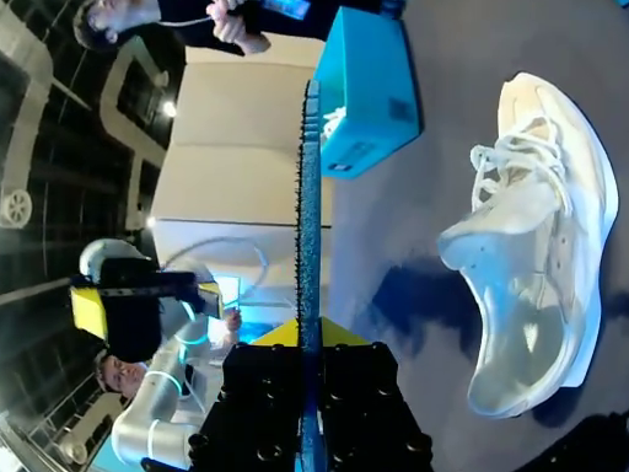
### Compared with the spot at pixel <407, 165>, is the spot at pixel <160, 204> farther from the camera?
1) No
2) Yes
2

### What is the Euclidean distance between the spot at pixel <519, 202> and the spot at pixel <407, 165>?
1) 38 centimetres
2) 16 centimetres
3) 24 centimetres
1

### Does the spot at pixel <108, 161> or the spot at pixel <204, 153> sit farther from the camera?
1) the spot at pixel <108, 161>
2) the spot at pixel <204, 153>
1

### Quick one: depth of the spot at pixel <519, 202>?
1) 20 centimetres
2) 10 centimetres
2

